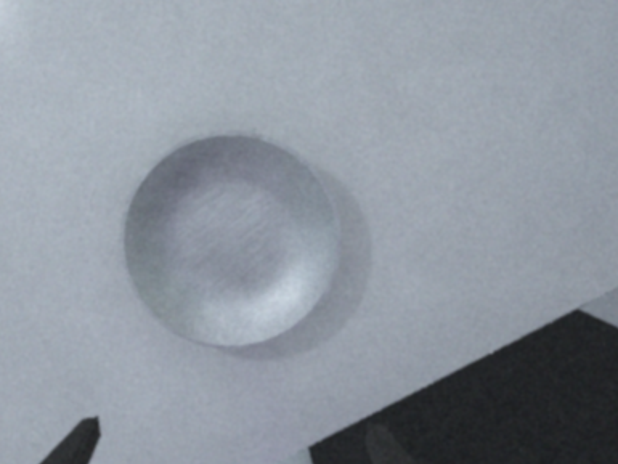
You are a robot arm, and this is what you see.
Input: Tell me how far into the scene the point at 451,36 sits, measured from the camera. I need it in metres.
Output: 0.322 m
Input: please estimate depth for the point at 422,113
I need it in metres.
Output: 0.327 m
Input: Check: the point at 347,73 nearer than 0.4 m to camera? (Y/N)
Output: Y
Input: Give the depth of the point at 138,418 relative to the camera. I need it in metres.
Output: 0.331 m
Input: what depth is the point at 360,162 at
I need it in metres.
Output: 0.326 m
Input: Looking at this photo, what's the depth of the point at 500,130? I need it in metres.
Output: 0.338 m
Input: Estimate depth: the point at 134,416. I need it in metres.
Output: 0.330 m
